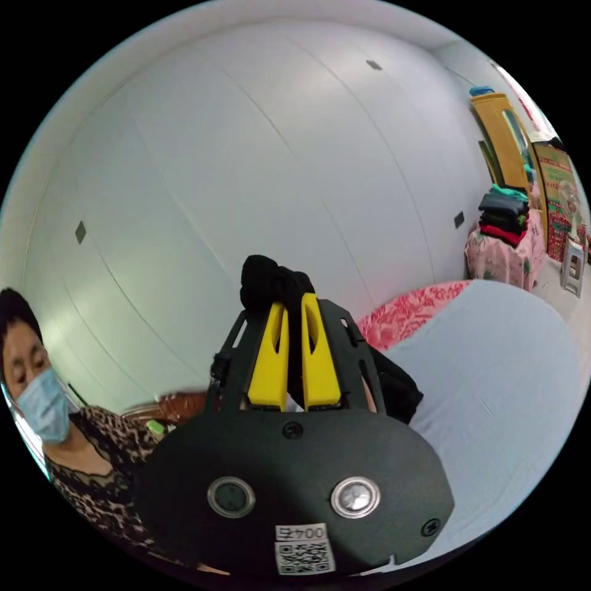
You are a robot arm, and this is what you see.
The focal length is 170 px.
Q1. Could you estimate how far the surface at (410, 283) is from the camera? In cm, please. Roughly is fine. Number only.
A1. 87

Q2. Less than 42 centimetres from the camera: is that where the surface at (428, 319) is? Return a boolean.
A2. False

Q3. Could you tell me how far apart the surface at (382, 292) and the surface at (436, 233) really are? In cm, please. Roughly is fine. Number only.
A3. 56

